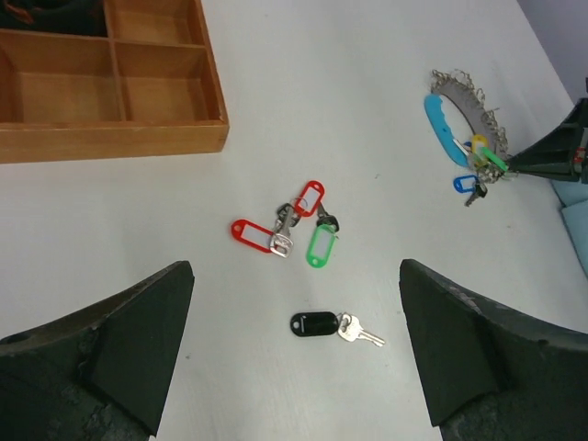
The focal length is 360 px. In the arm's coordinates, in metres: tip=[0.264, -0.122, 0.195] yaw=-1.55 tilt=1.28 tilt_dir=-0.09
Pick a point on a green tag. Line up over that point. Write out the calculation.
Green tag: at (323, 238)
Where the gripper would land: (218, 316)
Offset right in the image ≈ 0.101 m
Offset up in the image ≈ 0.083 m
Image right, in the arm's axes = (cos(yaw), sin(yaw)) = (cos(-1.55), sin(-1.55)) = (0.021, -1.000)
Image up, in the arm's axes = (-sin(yaw), cos(yaw)) = (1.000, 0.021)
Move = offset right × image right + offset up × image up = 0.101 × (0.021, -1.000) + 0.083 × (1.000, 0.021) = (0.085, -0.099) m
Goal = tip + move = (0.264, -0.122) + (0.085, -0.099) = (0.349, -0.221) m
Distance to move = √(0.085² + (-0.099)²) = 0.130 m
Lined up already (within 0.02 m)? 0.130 ≥ 0.02, so no
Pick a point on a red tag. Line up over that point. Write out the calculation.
Red tag: at (309, 199)
Where the gripper would land: (218, 316)
Offset right in the image ≈ 0.085 m
Offset up in the image ≈ 0.123 m
Image right, in the arm's axes = (cos(yaw), sin(yaw)) = (cos(-1.55), sin(-1.55)) = (0.021, -1.000)
Image up, in the arm's axes = (-sin(yaw), cos(yaw)) = (1.000, 0.021)
Move = offset right × image right + offset up × image up = 0.085 × (0.021, -1.000) + 0.123 × (1.000, 0.021) = (0.125, -0.082) m
Goal = tip + move = (0.264, -0.122) + (0.125, -0.082) = (0.389, -0.204) m
Distance to move = √(0.125² + (-0.082)²) = 0.149 m
Lined up already (within 0.02 m)? 0.149 ≥ 0.02, so no
